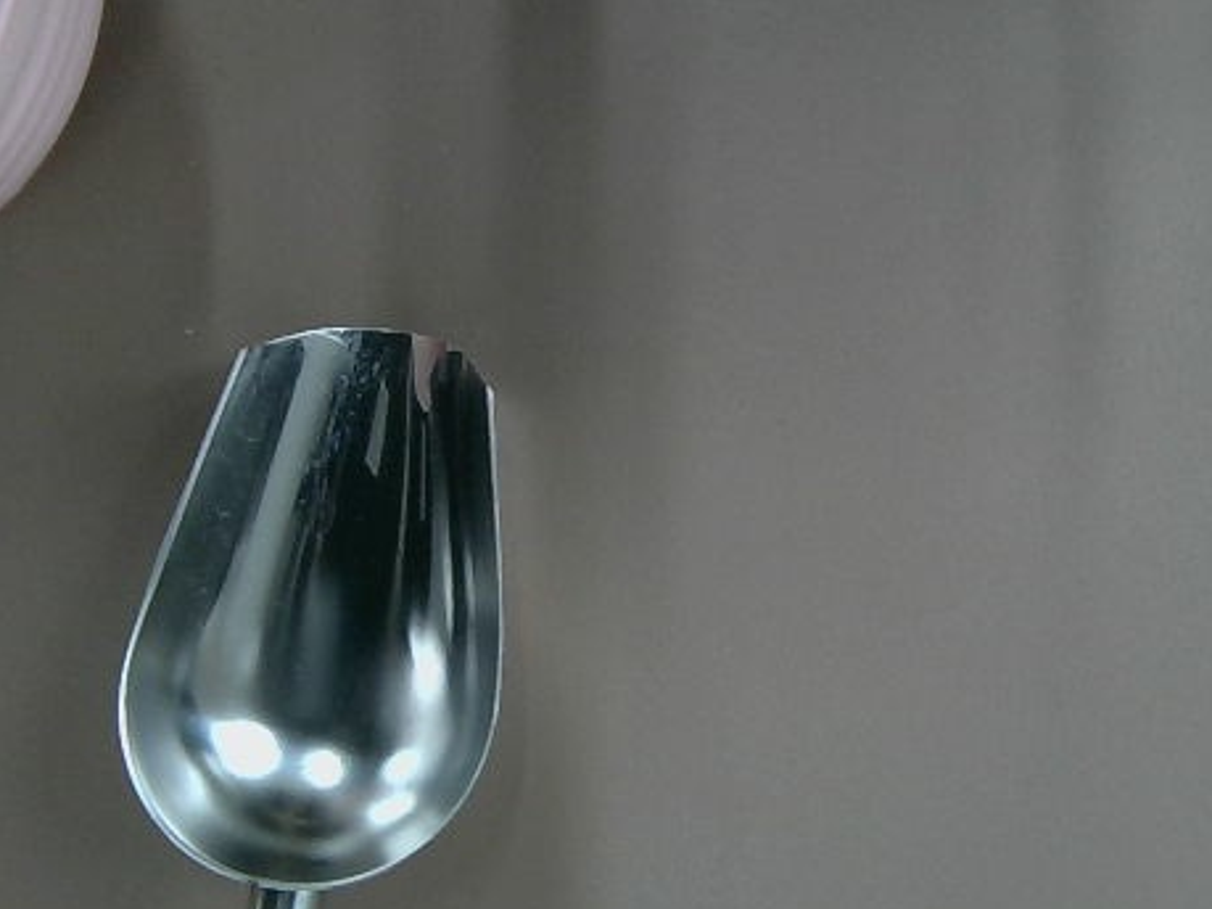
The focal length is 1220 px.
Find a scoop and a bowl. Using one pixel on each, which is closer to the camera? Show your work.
Scoop: at (315, 627), depth ≈ 32.3 cm
Bowl: at (51, 46), depth ≈ 27.6 cm
Depths: 27.6 < 32.3
Closer to the camera: bowl
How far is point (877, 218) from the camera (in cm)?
34.0
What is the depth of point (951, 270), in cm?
34.0
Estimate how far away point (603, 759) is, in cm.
35.4
